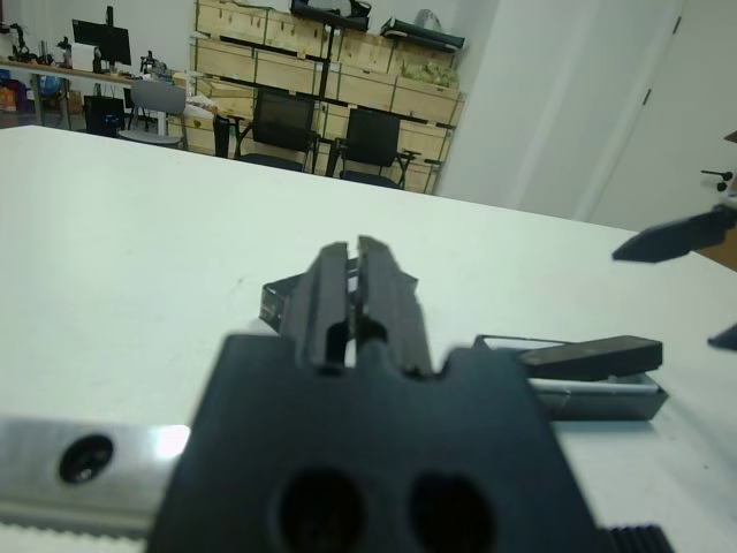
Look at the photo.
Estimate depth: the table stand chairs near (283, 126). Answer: 9.1 ft.
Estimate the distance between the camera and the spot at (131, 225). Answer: 1.0 ft.
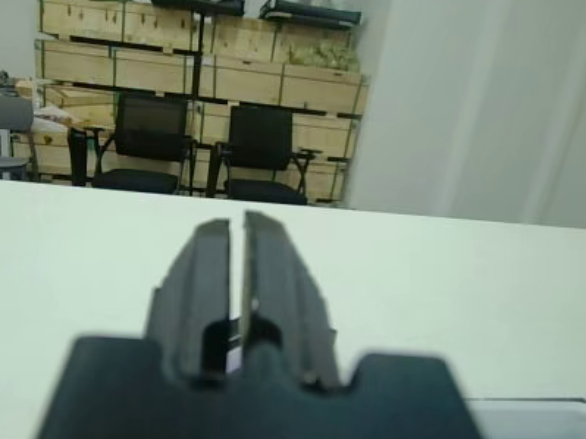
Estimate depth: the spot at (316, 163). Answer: 11.1 ft.
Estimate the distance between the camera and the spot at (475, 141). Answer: 10.1 ft.
